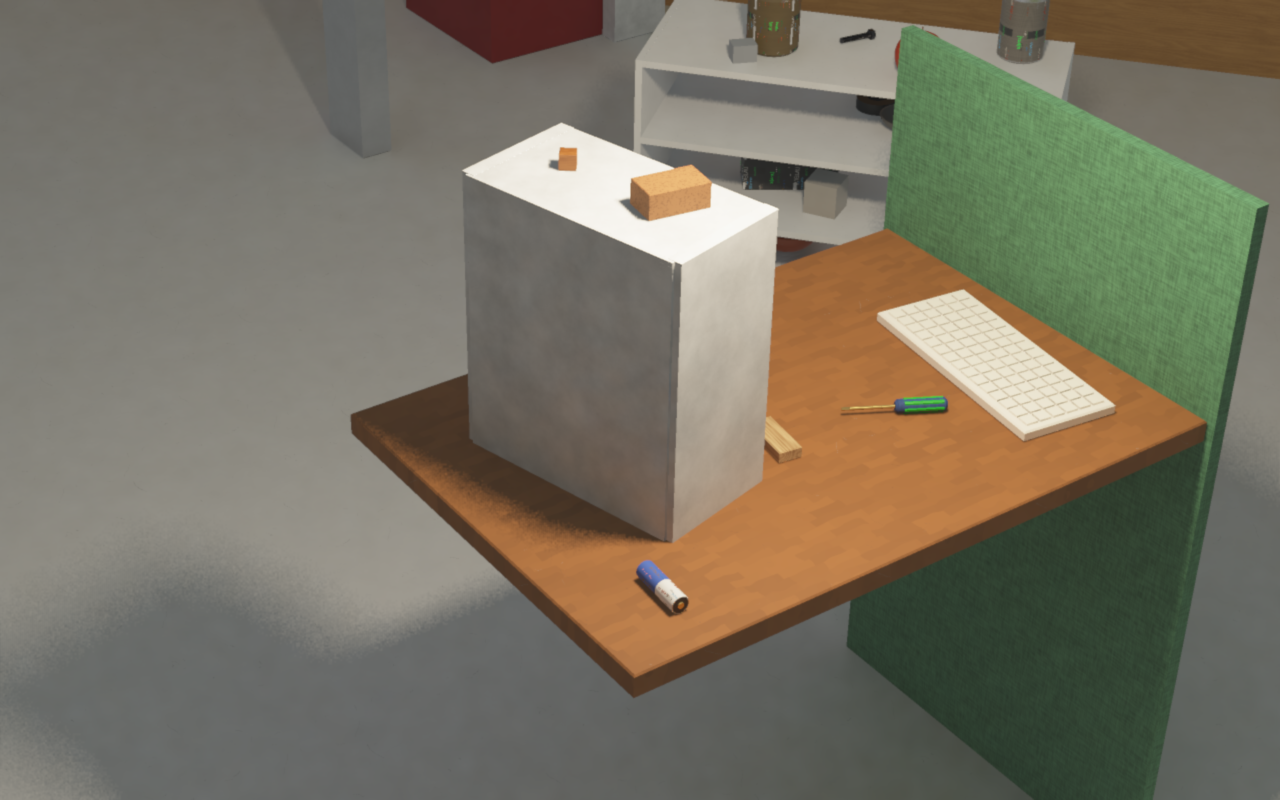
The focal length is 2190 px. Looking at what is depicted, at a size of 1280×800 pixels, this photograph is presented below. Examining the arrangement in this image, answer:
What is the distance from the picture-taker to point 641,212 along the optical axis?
7.298 ft

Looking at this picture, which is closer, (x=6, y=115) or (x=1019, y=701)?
(x=1019, y=701)

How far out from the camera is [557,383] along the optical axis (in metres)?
2.335

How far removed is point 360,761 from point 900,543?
3.527 ft

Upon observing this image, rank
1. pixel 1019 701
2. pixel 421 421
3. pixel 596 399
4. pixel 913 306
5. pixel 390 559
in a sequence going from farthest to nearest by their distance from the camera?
pixel 390 559, pixel 1019 701, pixel 913 306, pixel 421 421, pixel 596 399

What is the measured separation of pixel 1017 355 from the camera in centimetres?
262.5

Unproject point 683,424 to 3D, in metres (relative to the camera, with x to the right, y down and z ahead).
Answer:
(0.045, 0.025, 2.253)

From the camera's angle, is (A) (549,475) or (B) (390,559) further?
(B) (390,559)

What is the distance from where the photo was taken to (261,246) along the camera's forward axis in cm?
434.2

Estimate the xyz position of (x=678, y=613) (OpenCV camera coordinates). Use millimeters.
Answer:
(39, 216, 2222)

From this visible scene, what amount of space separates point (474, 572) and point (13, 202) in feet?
5.208

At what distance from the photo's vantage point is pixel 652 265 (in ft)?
7.099

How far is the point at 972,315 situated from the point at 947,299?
0.046 m

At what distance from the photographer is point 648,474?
229.8 cm

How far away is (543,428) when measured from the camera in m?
2.382

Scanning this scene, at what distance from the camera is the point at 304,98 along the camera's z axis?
4.921 m

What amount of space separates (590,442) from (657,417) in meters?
0.116
